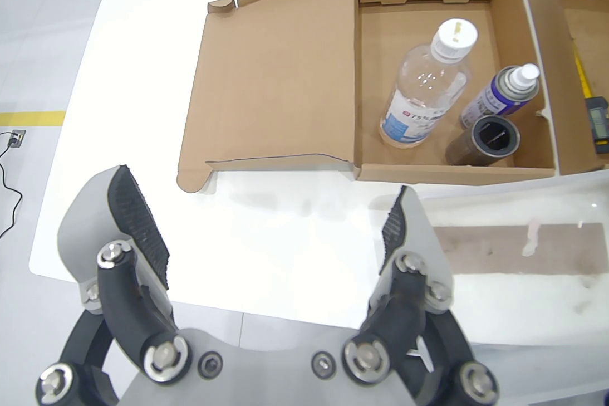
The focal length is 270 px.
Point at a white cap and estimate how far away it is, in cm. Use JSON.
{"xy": [455, 40], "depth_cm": 20.2}
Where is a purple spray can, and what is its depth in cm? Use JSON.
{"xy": [499, 97], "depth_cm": 27.9}
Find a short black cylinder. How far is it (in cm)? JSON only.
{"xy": [487, 141], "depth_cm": 29.9}
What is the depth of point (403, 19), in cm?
41.5
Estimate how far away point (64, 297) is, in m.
1.226
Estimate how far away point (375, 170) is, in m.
0.314
